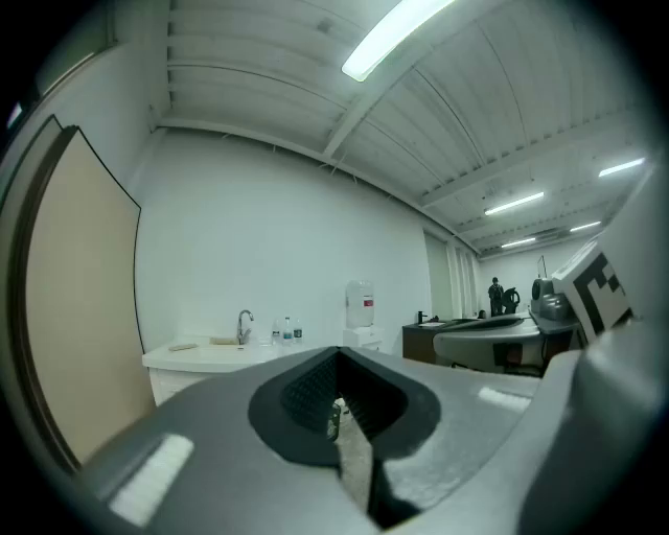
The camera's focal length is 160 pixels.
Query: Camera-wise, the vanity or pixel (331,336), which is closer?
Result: The vanity.
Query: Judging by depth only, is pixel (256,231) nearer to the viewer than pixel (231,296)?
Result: No.
